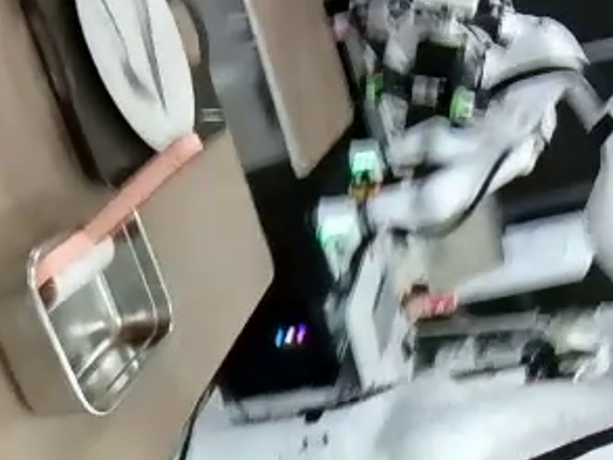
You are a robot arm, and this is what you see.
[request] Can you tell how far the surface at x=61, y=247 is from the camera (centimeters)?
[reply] Its depth is about 49.8 centimeters.
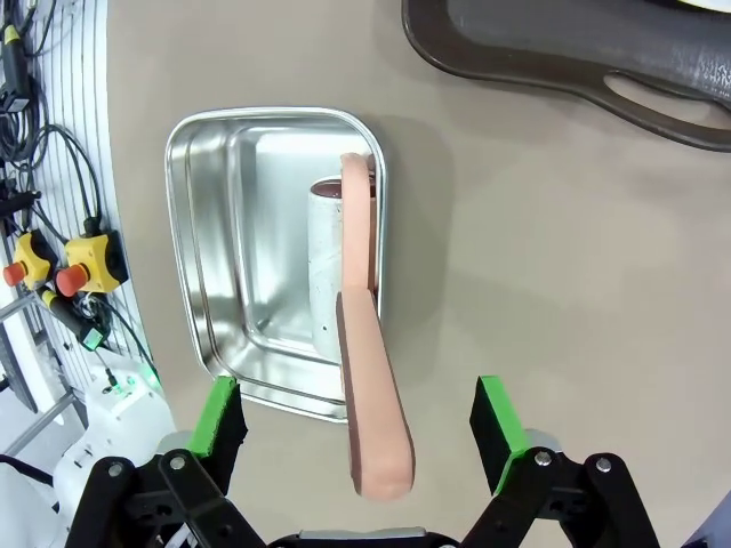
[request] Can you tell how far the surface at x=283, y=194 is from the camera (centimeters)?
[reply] Its depth is about 25.8 centimeters.
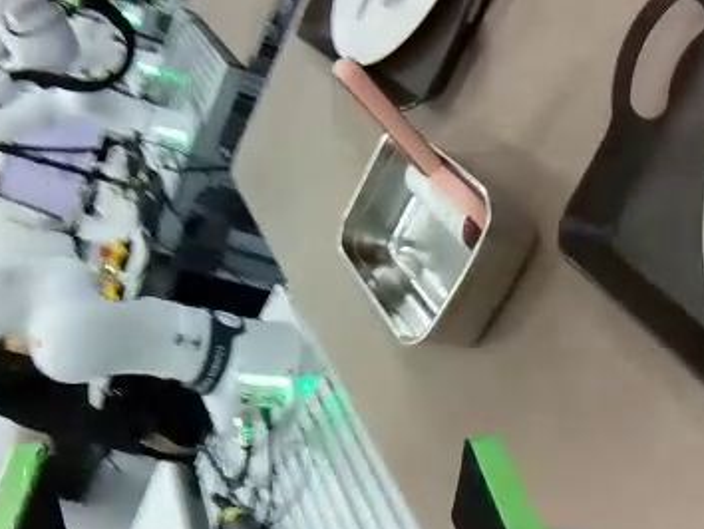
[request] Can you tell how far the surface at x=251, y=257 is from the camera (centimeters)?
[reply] Its depth is about 242.7 centimeters.
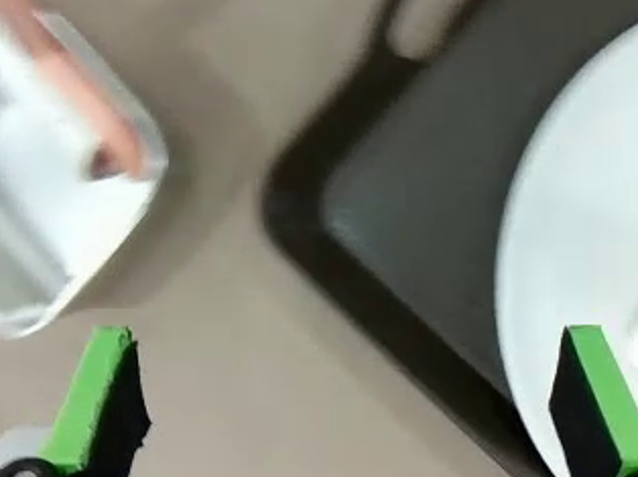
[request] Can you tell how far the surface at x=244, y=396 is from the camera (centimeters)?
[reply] Its depth is about 35.2 centimeters.
